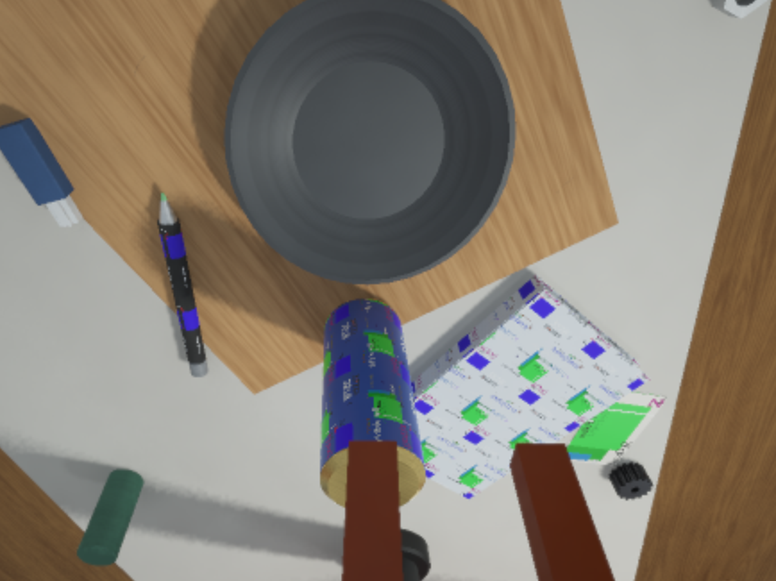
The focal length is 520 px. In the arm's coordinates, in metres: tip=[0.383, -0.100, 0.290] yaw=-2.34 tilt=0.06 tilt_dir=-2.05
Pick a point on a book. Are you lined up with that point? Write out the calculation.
Book: at (515, 387)
Spot straight below the gripper: (391, 178)
Error right in the picture ~ 0.095 m
Error up in the picture ~ -0.150 m
Picture right, in the arm's axes = (cos(yaw), sin(yaw)) = (cos(-2.34), sin(-2.34)) = (-0.696, -0.718)
Picture up, in the arm's axes = (-sin(yaw), cos(yaw)) = (0.718, -0.696)
Move = error right * picture right + error up * picture up = 0.095 * (-0.696, -0.718) + (-0.150) * (0.718, -0.696) = (-0.174, 0.036) m
New position = tip + move = (0.383, -0.100) + (-0.174, 0.036) = (0.209, -0.064) m
Distance to move = sqrt((-0.174)**2 + 0.036**2) = 0.178 m
Lined up (within 0.02 m)? 0.178 >= 0.02, so no
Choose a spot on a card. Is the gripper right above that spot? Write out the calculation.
Card: at (614, 429)
Spot straight below the gripper: (391, 178)
Error right in the picture ~ 0.197 m
Error up in the picture ~ -0.217 m
Picture right, in the arm's axes = (cos(yaw), sin(yaw)) = (cos(-2.34), sin(-2.34)) = (-0.696, -0.718)
Picture up, in the arm's axes = (-sin(yaw), cos(yaw)) = (0.718, -0.696)
Move = error right * picture right + error up * picture up = 0.197 * (-0.696, -0.718) + (-0.217) * (0.718, -0.696) = (-0.293, 0.010) m
New position = tip + move = (0.383, -0.100) + (-0.293, 0.010) = (0.090, -0.090) m
Distance to move = sqrt((-0.293)**2 + 0.010**2) = 0.293 m
Lined up (within 0.02 m)? 0.293 >= 0.02, so no
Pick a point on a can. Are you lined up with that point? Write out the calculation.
Can: at (367, 395)
Spot straight below the gripper: (391, 178)
Error right in the picture ~ -0.018 m
Error up in the picture ~ -0.078 m
Picture right, in the arm's axes = (cos(yaw), sin(yaw)) = (cos(-2.34), sin(-2.34)) = (-0.696, -0.718)
Picture up, in the arm's axes = (-sin(yaw), cos(yaw)) = (0.718, -0.696)
Move = error right * picture right + error up * picture up = -0.018 * (-0.696, -0.718) + (-0.078) * (0.718, -0.696) = (-0.043, 0.067) m
New position = tip + move = (0.383, -0.100) + (-0.043, 0.067) = (0.340, -0.033) m
Distance to move = sqrt((-0.043)**2 + 0.067**2) = 0.080 m
Lined up (within 0.02 m)? 0.080 >= 0.02, so no
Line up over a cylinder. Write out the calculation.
Cylinder: at (111, 519)
Spot straight below the gripper: (391, 178)
Error right in the picture ~ -0.217 m
Error up in the picture ~ -0.253 m
Picture right, in the arm's axes = (cos(yaw), sin(yaw)) = (cos(-2.34), sin(-2.34)) = (-0.696, -0.718)
Picture up, in the arm's axes = (-sin(yaw), cos(yaw)) = (0.718, -0.696)
Move = error right * picture right + error up * picture up = -0.217 * (-0.696, -0.718) + (-0.253) * (0.718, -0.696) = (-0.031, 0.332) m
New position = tip + move = (0.383, -0.100) + (-0.031, 0.332) = (0.352, 0.232) m
Distance to move = sqrt((-0.031)**2 + 0.332**2) = 0.333 m
Lined up already (within 0.02 m)? 0.333 >= 0.02, so no
